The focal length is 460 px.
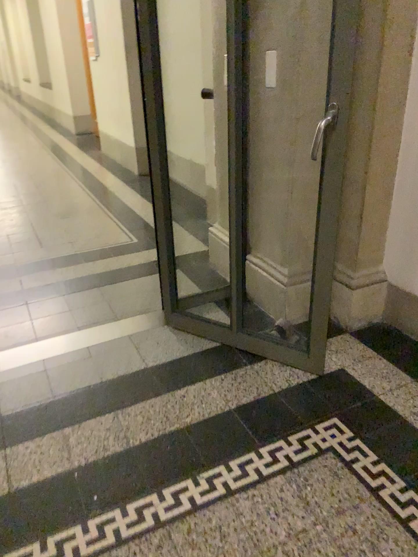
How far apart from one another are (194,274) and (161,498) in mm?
1575

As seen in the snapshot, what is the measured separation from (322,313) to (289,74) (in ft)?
3.24

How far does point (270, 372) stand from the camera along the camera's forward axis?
198 cm

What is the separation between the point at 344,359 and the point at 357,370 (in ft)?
0.30

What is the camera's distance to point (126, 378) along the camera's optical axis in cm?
196

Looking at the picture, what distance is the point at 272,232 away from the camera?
2.22 metres

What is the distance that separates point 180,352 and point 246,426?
552 millimetres

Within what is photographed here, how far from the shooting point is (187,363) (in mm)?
2062

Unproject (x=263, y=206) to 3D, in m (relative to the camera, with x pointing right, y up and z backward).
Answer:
(0.26, 0.31, -2.20)

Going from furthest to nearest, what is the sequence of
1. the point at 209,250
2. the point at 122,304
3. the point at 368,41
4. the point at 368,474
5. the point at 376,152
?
the point at 209,250 → the point at 122,304 → the point at 376,152 → the point at 368,41 → the point at 368,474

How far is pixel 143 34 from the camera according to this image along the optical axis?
1.77m

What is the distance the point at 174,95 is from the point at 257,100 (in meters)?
2.57

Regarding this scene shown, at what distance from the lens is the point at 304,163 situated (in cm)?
204

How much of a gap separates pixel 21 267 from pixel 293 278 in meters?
1.84

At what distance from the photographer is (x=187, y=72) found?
4242mm

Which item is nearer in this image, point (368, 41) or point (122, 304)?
point (368, 41)

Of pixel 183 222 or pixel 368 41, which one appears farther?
pixel 183 222

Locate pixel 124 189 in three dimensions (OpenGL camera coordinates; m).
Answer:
(-0.90, 0.89, -4.98)

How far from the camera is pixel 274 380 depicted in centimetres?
193

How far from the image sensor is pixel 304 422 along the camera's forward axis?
1.71 metres

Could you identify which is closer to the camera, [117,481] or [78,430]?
[117,481]

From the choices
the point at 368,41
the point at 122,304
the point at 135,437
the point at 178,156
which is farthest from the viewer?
the point at 178,156

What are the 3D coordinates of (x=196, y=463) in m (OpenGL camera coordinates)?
(-0.04, -0.64, -1.56)
